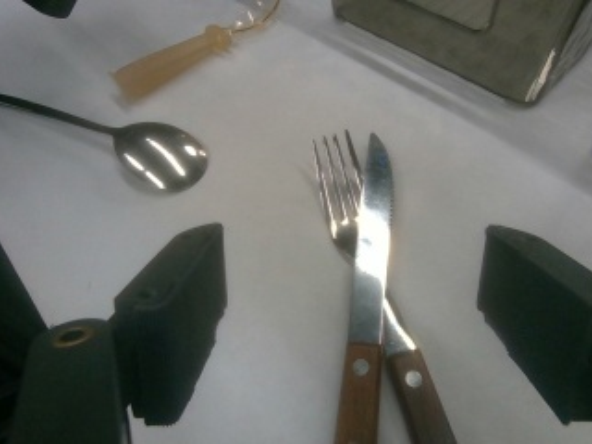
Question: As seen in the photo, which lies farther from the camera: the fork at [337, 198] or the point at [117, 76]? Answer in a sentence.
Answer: It's the point at [117, 76].

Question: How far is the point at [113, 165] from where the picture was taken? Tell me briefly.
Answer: Somewhere near 0.231 m.

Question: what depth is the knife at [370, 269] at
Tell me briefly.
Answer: Approximately 0.168 m.

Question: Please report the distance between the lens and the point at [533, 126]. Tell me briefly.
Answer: About 0.204 m.

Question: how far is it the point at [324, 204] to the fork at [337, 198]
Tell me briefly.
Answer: About 0.007 m apart.

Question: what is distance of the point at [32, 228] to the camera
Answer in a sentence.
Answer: I'd estimate 0.214 m.

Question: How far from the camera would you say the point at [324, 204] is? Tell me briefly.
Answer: 0.197 m, roughly.

